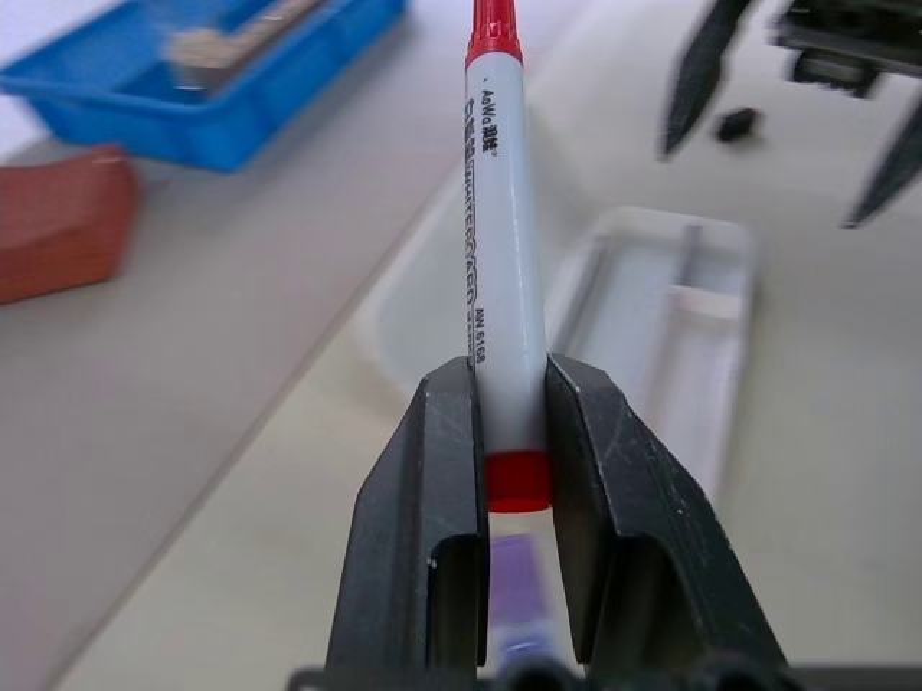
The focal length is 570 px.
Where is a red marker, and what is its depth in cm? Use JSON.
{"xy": [507, 349], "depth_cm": 9.4}
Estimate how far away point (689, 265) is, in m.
0.331
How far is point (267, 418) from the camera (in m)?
0.308
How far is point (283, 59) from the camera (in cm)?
47.2
